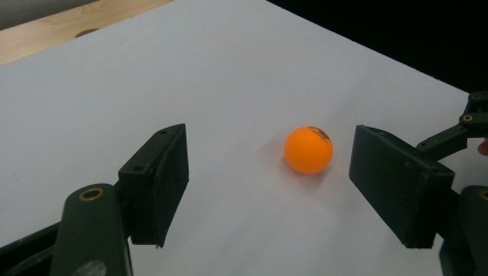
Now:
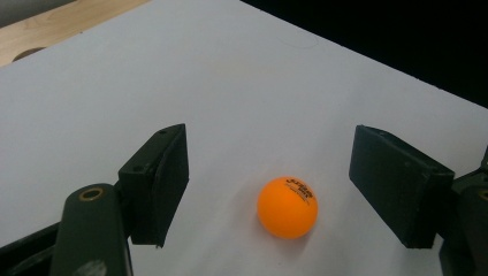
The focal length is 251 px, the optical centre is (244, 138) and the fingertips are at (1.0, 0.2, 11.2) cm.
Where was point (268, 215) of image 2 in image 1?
[294, 153]
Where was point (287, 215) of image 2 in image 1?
[309, 150]
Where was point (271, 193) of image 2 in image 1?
[296, 137]
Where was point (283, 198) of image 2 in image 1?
[306, 139]
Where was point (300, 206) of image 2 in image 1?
[320, 144]
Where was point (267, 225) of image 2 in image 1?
[292, 162]
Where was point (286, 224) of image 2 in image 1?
[308, 158]
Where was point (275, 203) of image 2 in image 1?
[300, 142]
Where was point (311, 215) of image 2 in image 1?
[328, 152]
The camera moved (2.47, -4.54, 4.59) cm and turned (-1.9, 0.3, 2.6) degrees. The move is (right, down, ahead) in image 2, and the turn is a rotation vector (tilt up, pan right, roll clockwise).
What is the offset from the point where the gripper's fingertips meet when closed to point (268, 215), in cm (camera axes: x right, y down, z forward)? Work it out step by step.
Same point in image 1: (294, 153)
Lens distortion: small
Corrected for the turn = (294, 153) rotated by (1.9, -0.3, -2.6) degrees = (293, 142)
Shift in y = 142 - 215 = -73 px
Pixels from centre = 142 - 138 = 4 px
Depth = (focal length * move down - pixels from centre * move ahead) / shift = (251 * (-4.54) - 4 * 4.59) / (-73) = (-1139.54 - 18.36) / (-73) = -1157.9 / (-73) = 15.9 cm
Right of the camera = (x - centre x) * depth / focal length = (268 - 244) * 15.9 / 251 = 1.5 cm
Down from the camera = (y - centre y) * depth / focal length = (215 - 138) * 15.9 / 251 = 4.9 cm
Offset = (right, down, depth) - fingertips = (1.5, 4.9, 15.9) - (1.0, 0.2, 11.2) = (0.5, 4.7, 4.7) cm
Between the fingers? no
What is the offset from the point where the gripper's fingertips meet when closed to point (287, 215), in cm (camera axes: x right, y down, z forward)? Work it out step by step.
Same point in image 1: (309, 150)
Lens distortion: small
Corrected for the turn = (309, 150) rotated by (1.9, -0.3, -2.6) degrees = (308, 139)
Shift in y = 139 - 215 = -76 px
Pixels from centre = 139 - 138 = 1 px
Depth = (focal length * move down - pixels from centre * move ahead) / shift = (251 * (-4.54) - 1 * 4.59) / (-76) = (-1139.54 - 4.59) / (-76) = -1144.13 / (-76) = 15.1 cm
Right of the camera = (x - centre x) * depth / focal length = (287 - 244) * 15.1 / 251 = 2.6 cm
Down from the camera = (y - centre y) * depth / focal length = (215 - 138) * 15.1 / 251 = 4.6 cm
Offset = (right, down, depth) - fingertips = (2.6, 4.6, 15.1) - (1.0, 0.2, 11.2) = (1.6, 4.4, 3.9) cm
Between the fingers? no
